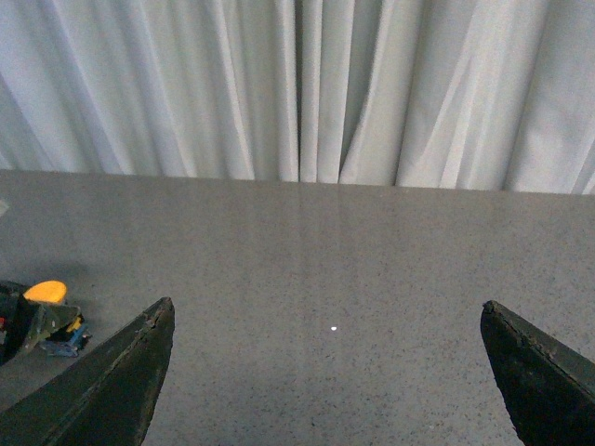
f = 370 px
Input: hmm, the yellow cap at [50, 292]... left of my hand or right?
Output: left
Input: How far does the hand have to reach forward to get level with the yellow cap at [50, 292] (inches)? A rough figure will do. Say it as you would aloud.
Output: seven inches
